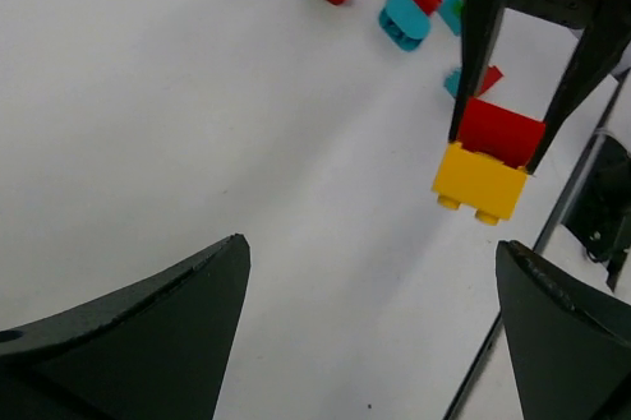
Operator: Estimate the camera's range to the yellow lego located at (473, 179).
Robot: I'd say 0.186 m.
Operator: The yellow lego located at (473, 179) — how long is it?
Robot: Roughly 0.031 m.
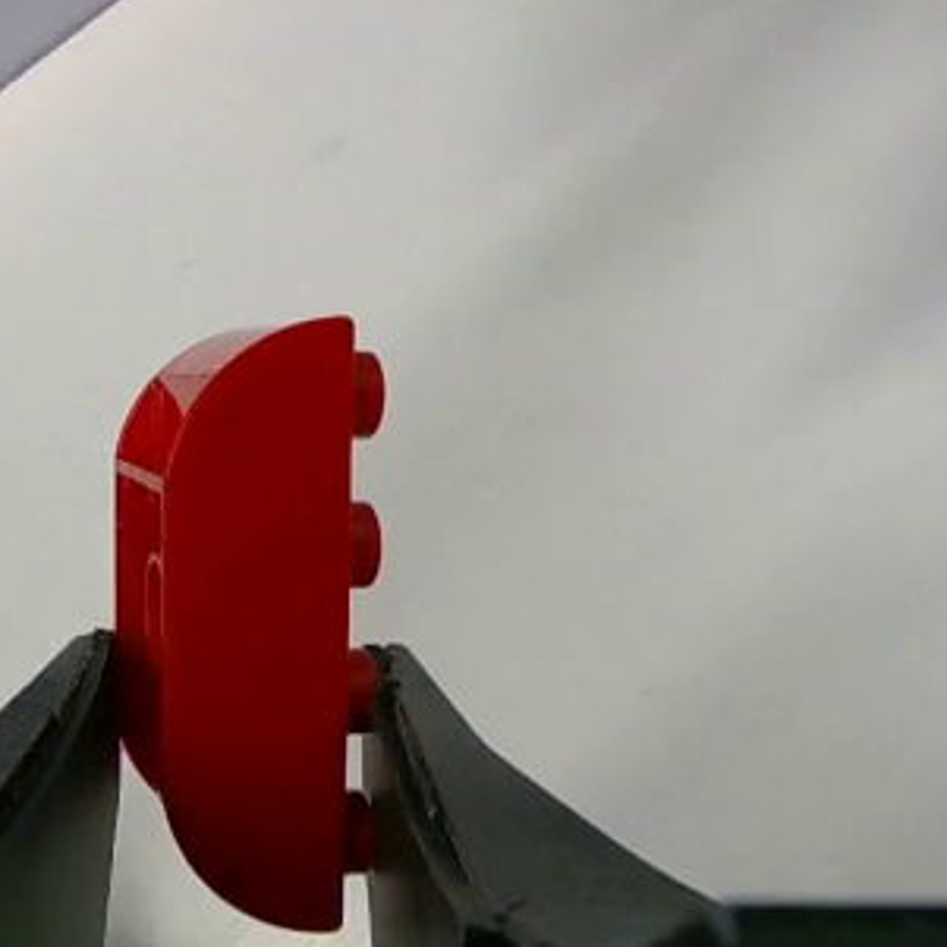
Operator: Estimate the camera's range to the small red lego.
Robot: I'd say 0.121 m.
Operator: The small red lego — how long is it?
Robot: Roughly 0.058 m.
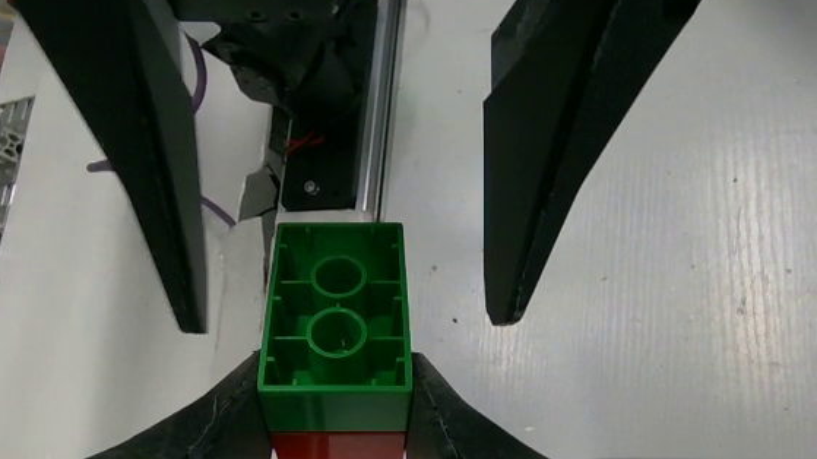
Operator: Estimate the camera's range to the green lego located at (335, 369).
Robot: I'd say 0.122 m.
Operator: The green lego located at (335, 369) — how long is it?
Robot: Roughly 0.049 m.
